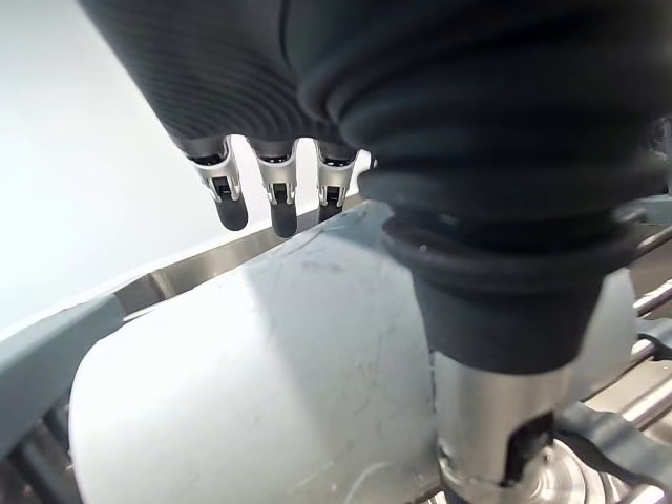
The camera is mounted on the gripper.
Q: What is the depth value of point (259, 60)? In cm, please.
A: 6.2
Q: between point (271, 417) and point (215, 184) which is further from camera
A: point (215, 184)
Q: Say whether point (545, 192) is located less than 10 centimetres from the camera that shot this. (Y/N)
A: Y
